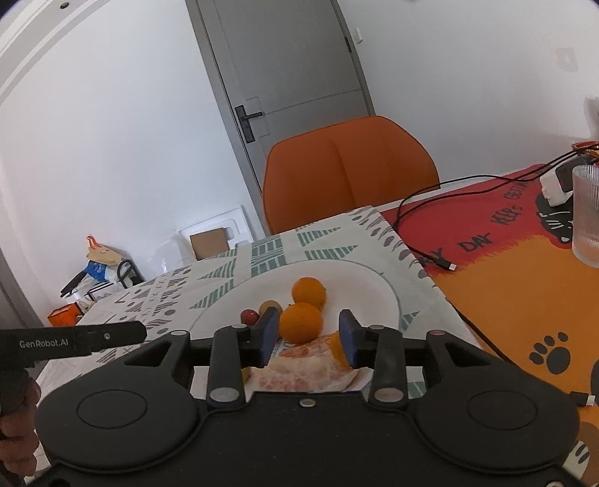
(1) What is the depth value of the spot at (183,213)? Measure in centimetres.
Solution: 166.3 centimetres.
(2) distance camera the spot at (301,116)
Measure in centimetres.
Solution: 152.0 centimetres.
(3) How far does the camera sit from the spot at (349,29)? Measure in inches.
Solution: 51.2 inches.
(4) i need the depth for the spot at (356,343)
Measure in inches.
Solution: 3.7 inches.
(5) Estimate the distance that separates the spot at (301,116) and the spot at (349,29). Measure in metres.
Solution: 0.661 metres.
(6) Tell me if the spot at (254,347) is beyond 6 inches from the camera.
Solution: No.
